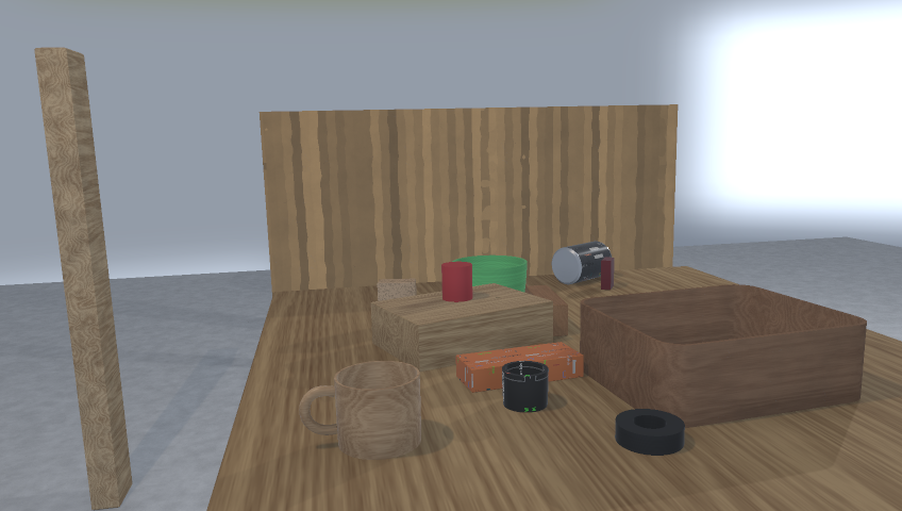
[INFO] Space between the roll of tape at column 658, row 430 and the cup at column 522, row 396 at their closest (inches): 3.5
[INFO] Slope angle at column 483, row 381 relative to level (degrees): 90
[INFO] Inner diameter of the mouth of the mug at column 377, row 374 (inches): 3.1
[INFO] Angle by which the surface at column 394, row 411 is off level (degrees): 90
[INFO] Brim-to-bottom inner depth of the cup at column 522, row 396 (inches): 1.4
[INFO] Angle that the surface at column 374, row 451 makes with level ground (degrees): 89
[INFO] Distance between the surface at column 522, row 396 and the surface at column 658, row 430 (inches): 5.9
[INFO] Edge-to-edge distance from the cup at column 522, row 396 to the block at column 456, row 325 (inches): 5.2
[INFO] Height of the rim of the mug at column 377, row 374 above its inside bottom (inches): 2.5
